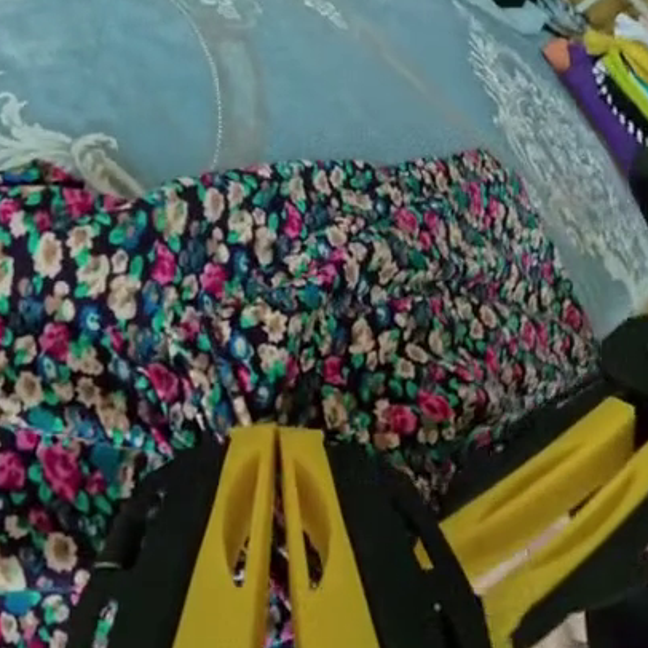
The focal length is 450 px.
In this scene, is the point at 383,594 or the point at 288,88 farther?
the point at 288,88

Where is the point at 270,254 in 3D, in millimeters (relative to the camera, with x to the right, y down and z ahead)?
(-34, -46, 298)

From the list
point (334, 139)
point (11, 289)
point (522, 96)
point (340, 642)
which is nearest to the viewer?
point (340, 642)

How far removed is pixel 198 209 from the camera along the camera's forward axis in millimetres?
264

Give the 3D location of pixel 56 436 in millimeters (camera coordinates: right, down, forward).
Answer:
(-135, 51, 196)

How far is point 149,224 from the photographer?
24.1 cm

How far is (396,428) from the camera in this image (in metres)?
0.286

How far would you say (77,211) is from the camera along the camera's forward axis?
0.727 feet

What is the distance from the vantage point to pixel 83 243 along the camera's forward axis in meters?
0.216

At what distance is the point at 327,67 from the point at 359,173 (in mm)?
177

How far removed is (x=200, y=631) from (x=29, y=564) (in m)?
0.155

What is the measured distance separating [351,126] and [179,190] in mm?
241

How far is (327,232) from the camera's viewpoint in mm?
317

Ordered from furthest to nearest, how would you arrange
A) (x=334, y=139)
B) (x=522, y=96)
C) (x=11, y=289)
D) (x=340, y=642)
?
(x=522, y=96) → (x=334, y=139) → (x=11, y=289) → (x=340, y=642)

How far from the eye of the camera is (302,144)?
15.45 inches

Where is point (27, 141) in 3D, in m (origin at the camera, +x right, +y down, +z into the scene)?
(-0.199, -0.142, 0.268)

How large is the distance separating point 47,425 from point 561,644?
6.072 ft

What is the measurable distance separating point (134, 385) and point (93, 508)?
2.66 inches

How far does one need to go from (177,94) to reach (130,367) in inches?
9.88

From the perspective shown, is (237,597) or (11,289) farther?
(11,289)

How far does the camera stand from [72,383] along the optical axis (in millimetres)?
201

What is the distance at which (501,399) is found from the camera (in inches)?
13.95

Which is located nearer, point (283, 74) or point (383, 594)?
point (383, 594)
